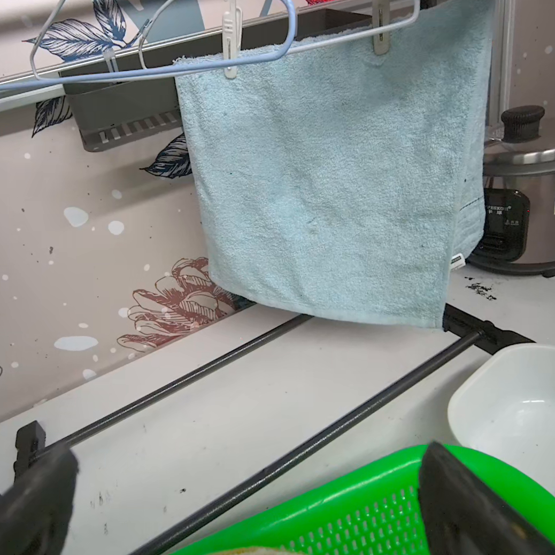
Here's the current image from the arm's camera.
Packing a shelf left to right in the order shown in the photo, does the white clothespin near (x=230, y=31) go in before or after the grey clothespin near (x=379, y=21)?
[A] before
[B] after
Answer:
A
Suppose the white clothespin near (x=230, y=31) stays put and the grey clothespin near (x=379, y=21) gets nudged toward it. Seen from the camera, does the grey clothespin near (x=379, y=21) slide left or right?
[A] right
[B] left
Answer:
B
